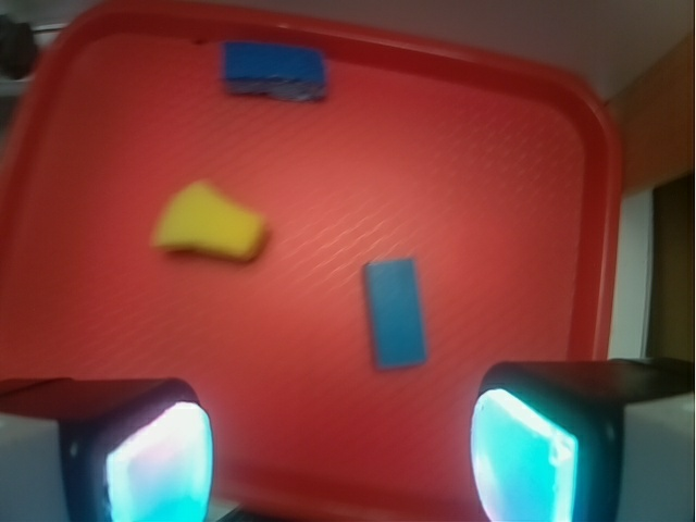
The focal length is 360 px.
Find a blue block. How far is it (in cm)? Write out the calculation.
Position in the image: (389, 280)
Endpoints: (389, 261), (402, 366)
Size in the image = √((402 − 389)² + (366 − 261)²) = 106 px
Physical size ≈ 6.2 cm
Depth = focal length × physical size / size in the image = 360 × 6.2 / 106 = 21.1 cm
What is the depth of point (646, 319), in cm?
21.8
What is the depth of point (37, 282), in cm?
22.3
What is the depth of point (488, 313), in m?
0.22
